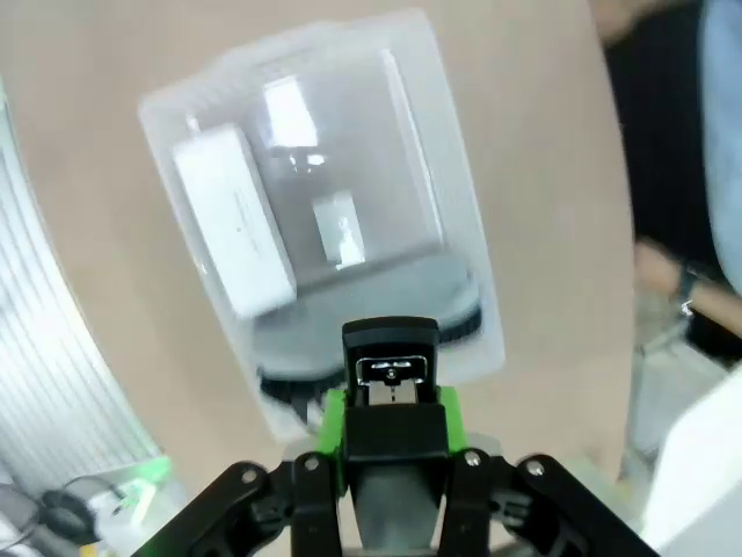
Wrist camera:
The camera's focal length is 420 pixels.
What is the distance between the camera and the box?
Options: 0.278 m | 0.139 m | 0.069 m | 0.035 m
0.278 m
For my lab report, what is the width of the box?
Options: 0.052 m | 0.033 m | 0.021 m | 0.014 m
0.052 m
How far is the box at (233,214) from the stapler at (391,349)?
Options: 0.112 m | 0.187 m | 0.310 m | 0.517 m
0.187 m
